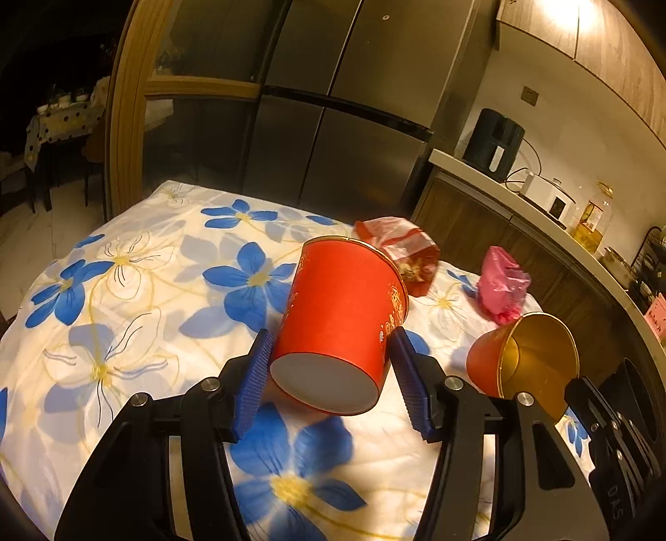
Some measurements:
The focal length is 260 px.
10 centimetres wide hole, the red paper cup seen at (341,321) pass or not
Yes
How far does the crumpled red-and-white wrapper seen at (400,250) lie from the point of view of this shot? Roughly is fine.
Approximately 25 centimetres.
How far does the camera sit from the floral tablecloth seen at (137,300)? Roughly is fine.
It's 16 centimetres away.
